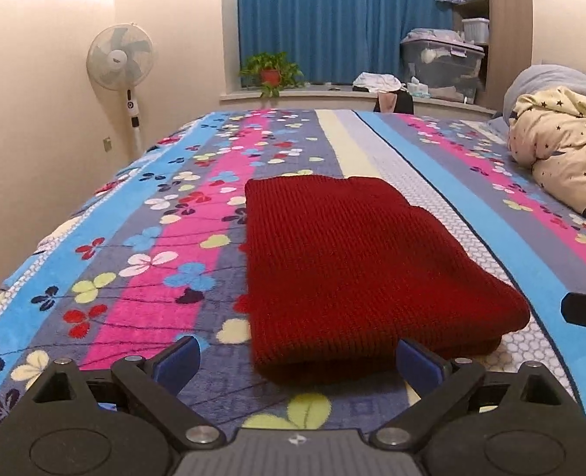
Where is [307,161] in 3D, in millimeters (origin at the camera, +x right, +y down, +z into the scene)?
(37, -199, 825)

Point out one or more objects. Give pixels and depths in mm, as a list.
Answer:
- standing fan (120,67): 1571 mm
- potted plant (270,74): 2093 mm
- striped flowered bedspread (144,250): 463 mm
- dark red knitted garment (353,259): 305 mm

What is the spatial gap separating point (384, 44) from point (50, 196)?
265.3 cm

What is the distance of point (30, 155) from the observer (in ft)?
3.921

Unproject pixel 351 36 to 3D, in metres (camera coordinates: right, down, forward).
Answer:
(0.469, -1.696, 2.295)

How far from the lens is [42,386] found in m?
0.066

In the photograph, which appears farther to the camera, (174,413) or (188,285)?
(188,285)

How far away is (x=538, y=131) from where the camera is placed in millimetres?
709

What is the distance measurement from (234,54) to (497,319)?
255.4cm

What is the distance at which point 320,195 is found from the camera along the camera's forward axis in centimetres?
40.9

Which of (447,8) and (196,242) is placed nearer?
(196,242)

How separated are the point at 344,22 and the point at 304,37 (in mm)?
357

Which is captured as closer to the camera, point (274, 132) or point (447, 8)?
point (274, 132)

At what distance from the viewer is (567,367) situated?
0.242m

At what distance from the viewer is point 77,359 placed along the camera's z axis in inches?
10.67

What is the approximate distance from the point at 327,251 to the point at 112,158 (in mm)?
2154

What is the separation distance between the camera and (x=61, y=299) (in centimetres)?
35.4

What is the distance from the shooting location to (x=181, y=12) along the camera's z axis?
1.674 meters
